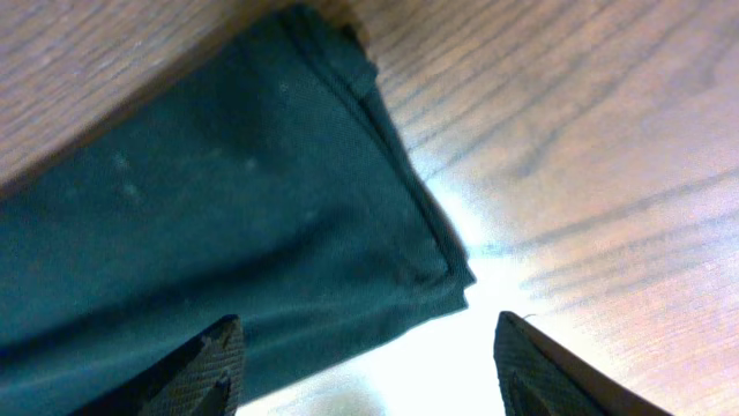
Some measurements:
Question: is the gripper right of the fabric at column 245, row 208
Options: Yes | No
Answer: Yes

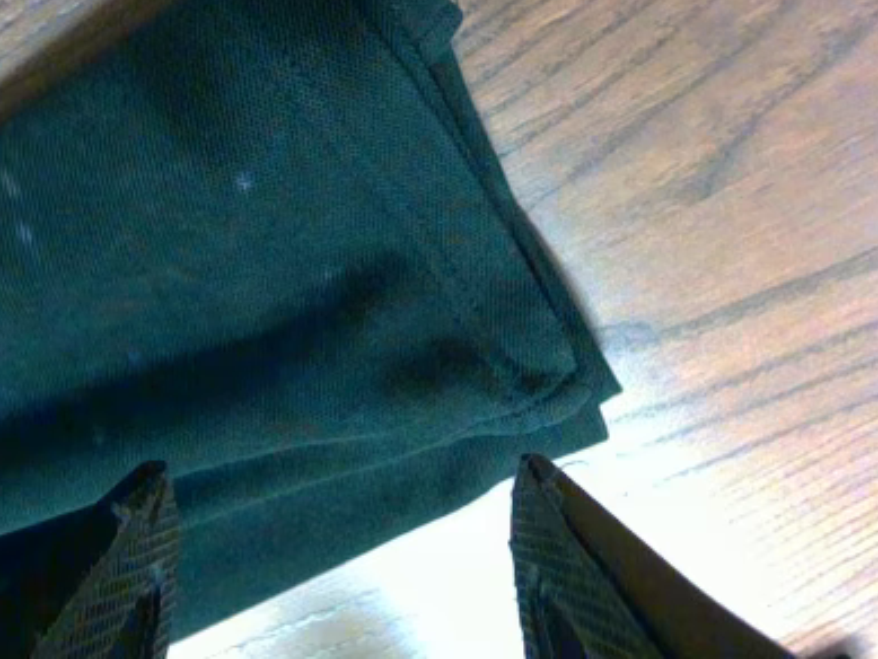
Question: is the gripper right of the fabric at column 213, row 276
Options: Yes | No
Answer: Yes

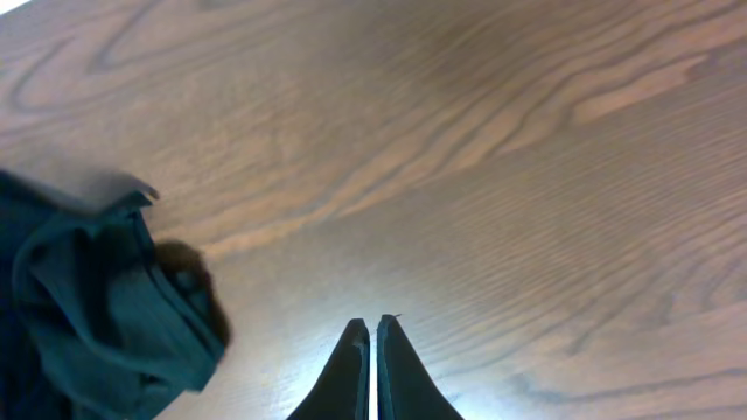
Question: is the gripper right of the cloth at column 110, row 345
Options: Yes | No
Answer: Yes

